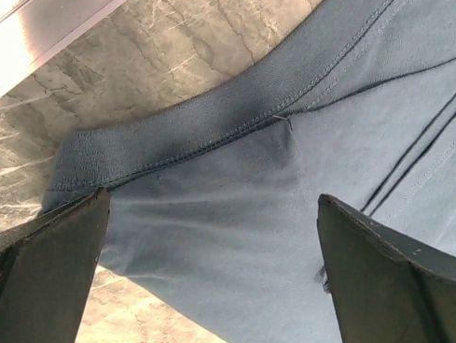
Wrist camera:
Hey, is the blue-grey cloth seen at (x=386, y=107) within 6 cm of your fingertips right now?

no

